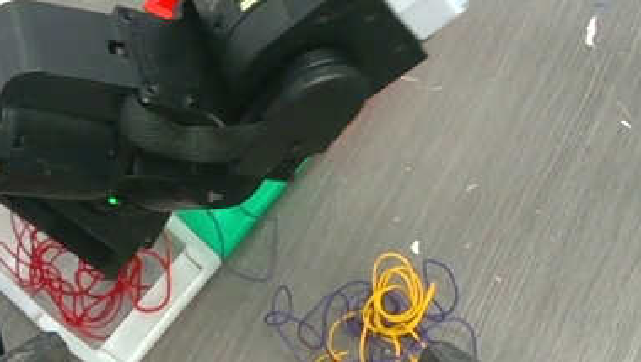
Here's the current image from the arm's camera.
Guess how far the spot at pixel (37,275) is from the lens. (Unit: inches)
21.6 in
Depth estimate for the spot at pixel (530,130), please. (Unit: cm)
58.8 cm
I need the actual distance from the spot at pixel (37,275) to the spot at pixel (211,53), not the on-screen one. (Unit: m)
0.336 m
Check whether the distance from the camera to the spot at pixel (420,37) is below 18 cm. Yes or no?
no
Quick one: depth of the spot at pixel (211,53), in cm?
29.0 cm
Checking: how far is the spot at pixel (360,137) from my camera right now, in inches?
23.8 in
